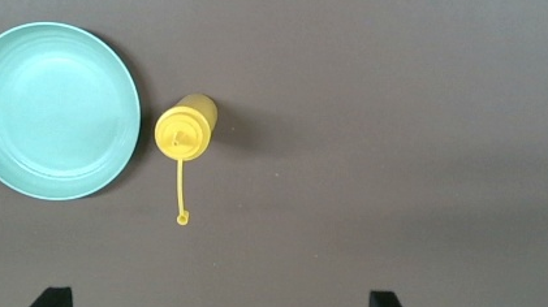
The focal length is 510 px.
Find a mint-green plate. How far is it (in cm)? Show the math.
Pixel: (51, 102)
Opposite edges: (51, 22), (51, 199)
Span in pixels = 199 - 22 = 177 px
True span ≈ 19.8 cm
Distance from the camera = focal length · true span / span in pixels = 510 · 19.8 / 177 = 57.1 cm
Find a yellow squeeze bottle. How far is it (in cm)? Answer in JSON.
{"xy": [184, 129], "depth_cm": 42.3}
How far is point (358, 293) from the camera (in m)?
0.603
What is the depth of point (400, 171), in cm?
57.7
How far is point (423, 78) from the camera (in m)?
0.559
